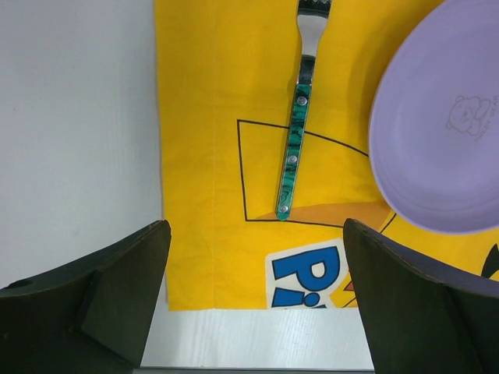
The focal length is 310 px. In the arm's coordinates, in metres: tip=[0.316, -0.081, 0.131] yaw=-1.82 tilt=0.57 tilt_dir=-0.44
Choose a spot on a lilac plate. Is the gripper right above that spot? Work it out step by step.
Lilac plate: at (433, 130)
Where the gripper would land: (240, 168)
Offset right in the picture ≈ 0.165 m
Offset up in the picture ≈ 0.030 m
Picture right, in the arm's axes = (cos(yaw), sin(yaw)) = (cos(-1.82), sin(-1.82)) = (-0.247, -0.969)
Picture up, in the arm's axes = (-sin(yaw), cos(yaw)) = (0.969, -0.247)
Move = offset right · picture right + offset up · picture up = 0.165 · (-0.247, -0.969) + 0.030 · (0.969, -0.247) = (-0.012, -0.167) m
Target = tip + move = (0.316, -0.081) + (-0.012, -0.167) = (0.304, -0.248) m
Length of the move = √((-0.012)² + (-0.167)²) = 0.167 m
Lined up (within 0.02 m)? 0.167 ≥ 0.02, so no
